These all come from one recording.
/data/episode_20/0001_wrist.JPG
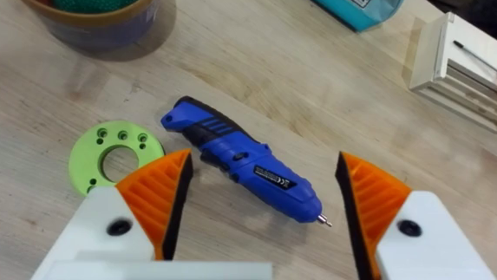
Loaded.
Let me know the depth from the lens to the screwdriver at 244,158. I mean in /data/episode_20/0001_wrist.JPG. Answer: 33.6 cm
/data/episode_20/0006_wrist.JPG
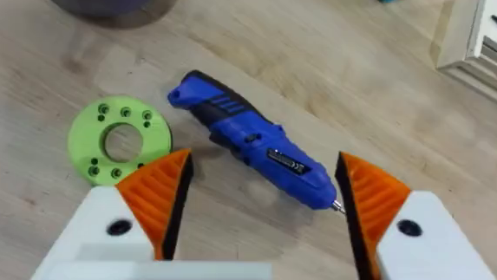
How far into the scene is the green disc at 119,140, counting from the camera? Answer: 32.2 cm
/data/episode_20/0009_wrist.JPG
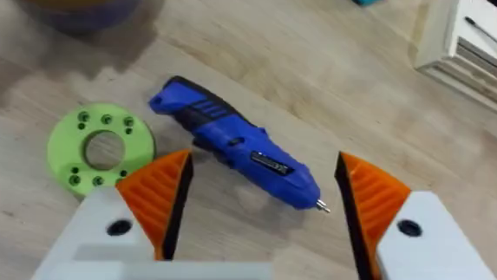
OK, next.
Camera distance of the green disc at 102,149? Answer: 32.0 cm
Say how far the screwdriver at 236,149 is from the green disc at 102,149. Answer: 13.2 cm
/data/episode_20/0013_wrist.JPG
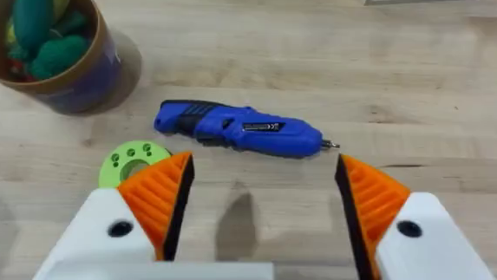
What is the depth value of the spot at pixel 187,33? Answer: 46.5 cm
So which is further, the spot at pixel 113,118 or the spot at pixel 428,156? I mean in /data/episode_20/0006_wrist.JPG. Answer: The spot at pixel 428,156
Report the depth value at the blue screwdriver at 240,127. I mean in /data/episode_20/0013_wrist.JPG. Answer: 37.8 cm
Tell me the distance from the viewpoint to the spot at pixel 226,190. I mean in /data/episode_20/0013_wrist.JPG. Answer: 40.6 cm
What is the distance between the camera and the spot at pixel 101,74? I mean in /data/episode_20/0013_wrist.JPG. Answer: 38.2 cm
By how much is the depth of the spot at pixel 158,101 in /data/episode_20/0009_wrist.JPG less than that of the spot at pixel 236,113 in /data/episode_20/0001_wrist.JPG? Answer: 8.3 cm
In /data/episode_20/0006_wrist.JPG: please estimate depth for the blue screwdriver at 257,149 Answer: 31.0 cm
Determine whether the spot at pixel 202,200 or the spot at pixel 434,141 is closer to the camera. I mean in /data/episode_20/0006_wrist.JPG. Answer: The spot at pixel 202,200
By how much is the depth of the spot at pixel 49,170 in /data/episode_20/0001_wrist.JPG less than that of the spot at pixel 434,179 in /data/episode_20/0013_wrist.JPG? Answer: 8.3 cm
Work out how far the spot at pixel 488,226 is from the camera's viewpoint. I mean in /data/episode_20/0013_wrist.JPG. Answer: 39.8 cm
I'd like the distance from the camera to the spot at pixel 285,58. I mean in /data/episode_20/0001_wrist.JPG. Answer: 42.2 cm
